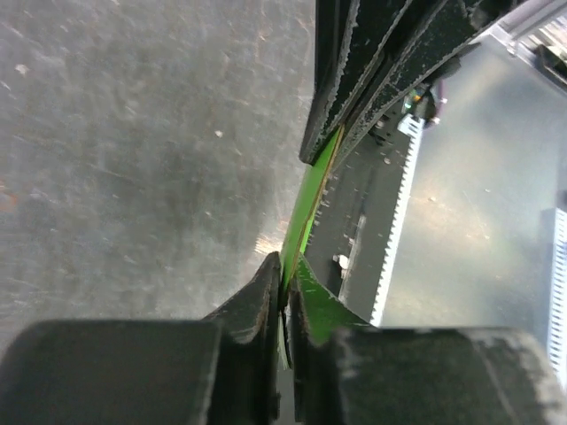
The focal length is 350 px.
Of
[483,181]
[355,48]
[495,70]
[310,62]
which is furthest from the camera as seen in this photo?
[495,70]

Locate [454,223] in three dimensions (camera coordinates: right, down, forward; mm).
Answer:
(257, 16, 536)

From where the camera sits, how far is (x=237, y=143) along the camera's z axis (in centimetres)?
42.1

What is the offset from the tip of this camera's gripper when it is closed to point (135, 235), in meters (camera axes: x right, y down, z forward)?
(-0.156, 0.004, 0.207)

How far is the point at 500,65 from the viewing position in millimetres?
670

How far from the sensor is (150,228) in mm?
363

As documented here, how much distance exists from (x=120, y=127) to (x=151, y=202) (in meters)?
0.088

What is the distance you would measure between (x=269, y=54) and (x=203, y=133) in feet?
0.501

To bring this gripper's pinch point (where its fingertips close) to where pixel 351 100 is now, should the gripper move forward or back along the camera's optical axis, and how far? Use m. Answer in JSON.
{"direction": "back", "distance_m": 0.034}

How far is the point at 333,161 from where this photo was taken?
13.8 centimetres

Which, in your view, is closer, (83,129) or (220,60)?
(83,129)

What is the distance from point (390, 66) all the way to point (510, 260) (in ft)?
1.927

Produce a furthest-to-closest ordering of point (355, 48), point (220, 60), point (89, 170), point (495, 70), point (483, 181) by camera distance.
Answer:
point (495, 70) > point (483, 181) > point (220, 60) > point (89, 170) > point (355, 48)

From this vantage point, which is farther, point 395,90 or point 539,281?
point 539,281

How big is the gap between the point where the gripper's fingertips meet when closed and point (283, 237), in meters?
0.272

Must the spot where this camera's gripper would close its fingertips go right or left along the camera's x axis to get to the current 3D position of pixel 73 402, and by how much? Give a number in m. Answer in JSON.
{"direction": "left", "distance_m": 0.016}

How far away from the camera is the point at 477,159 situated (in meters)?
0.587

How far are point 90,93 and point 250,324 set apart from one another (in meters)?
0.384

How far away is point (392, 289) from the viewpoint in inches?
18.35

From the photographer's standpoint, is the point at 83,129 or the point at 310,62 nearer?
the point at 83,129

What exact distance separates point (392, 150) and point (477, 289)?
251mm

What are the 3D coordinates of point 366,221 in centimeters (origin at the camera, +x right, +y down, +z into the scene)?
(10.4, 1.1, 47.0)

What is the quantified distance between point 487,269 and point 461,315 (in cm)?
9.6

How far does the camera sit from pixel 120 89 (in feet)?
1.240

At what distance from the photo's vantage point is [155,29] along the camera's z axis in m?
0.407

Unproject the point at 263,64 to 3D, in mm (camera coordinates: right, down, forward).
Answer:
(-34, -197, 458)

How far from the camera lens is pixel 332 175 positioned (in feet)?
1.528
